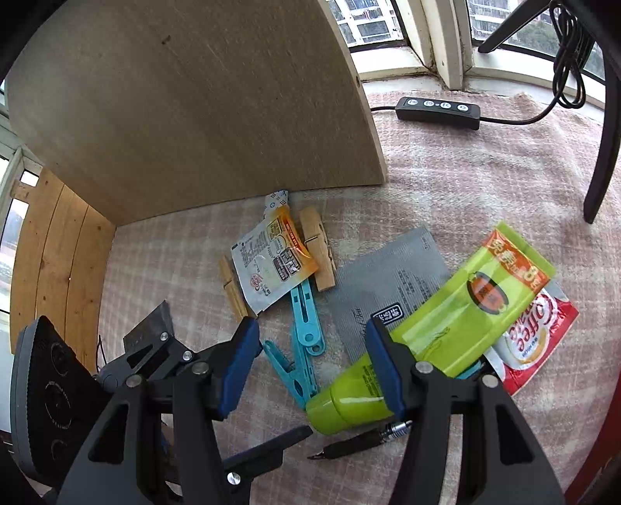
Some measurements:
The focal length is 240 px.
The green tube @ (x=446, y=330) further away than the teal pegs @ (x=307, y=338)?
nope
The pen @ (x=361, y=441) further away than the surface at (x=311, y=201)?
nope
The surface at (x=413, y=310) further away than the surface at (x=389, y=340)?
yep
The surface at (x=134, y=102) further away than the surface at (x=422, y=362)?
yep
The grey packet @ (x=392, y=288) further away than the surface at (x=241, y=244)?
nope
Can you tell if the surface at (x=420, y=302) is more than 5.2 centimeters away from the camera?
yep
